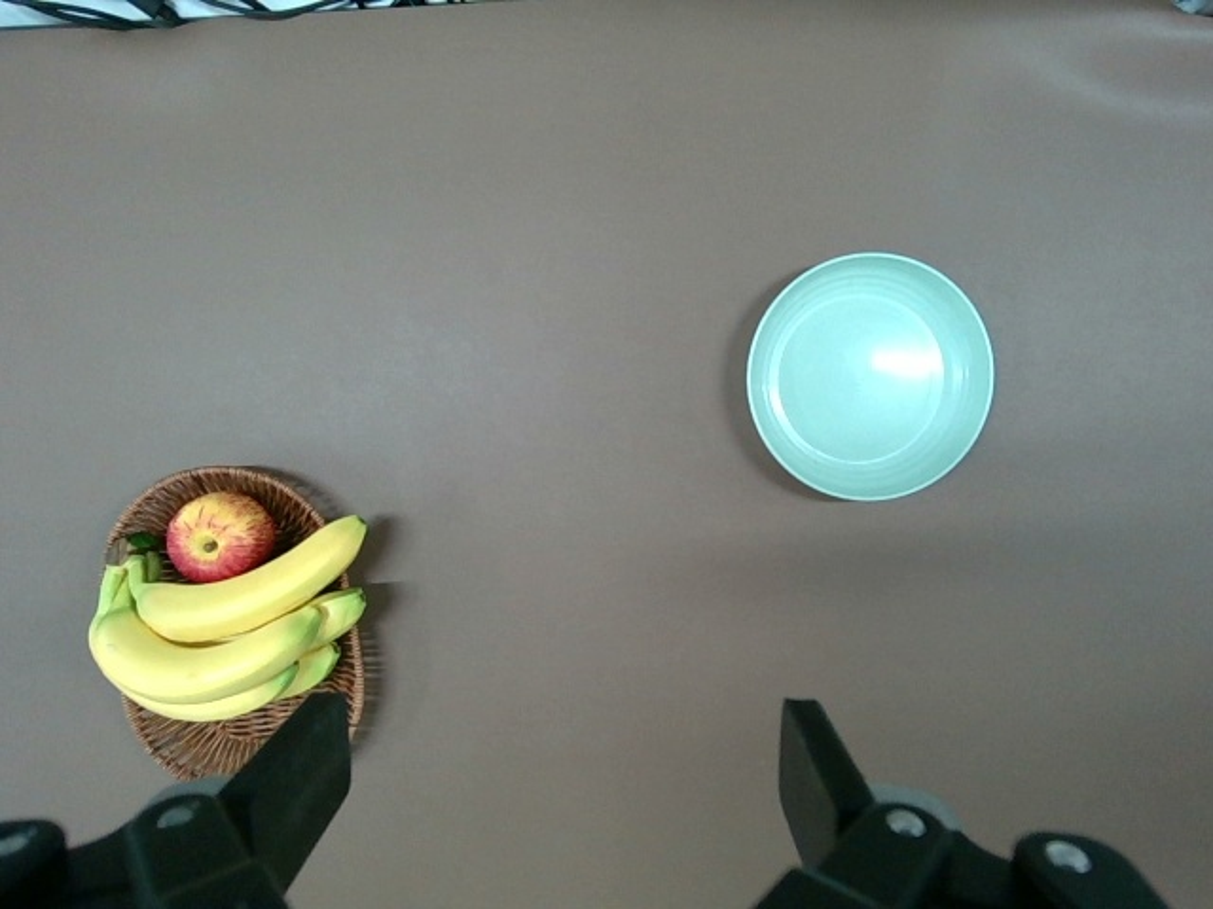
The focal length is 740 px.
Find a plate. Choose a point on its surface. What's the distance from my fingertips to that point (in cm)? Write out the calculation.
Where the fingertips would meet: pixel (566, 740), depth ≈ 16.4 cm
Plate: pixel (869, 374), depth ≈ 60.7 cm
Forward = object depth - fingertip depth = 60.7 - 16.4 = 44.3 cm
Right of the fingertips ≈ 22.2 cm
Down from the fingertips ≈ -13.6 cm
Distance = sqrt(forward^2 + right^2 + down^2) = sqrt(44.3^2 + 22.2^2 + (-13.6)^2) = 51.4 cm
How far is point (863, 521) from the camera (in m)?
0.618
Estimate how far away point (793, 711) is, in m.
0.139
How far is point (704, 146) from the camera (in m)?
0.602
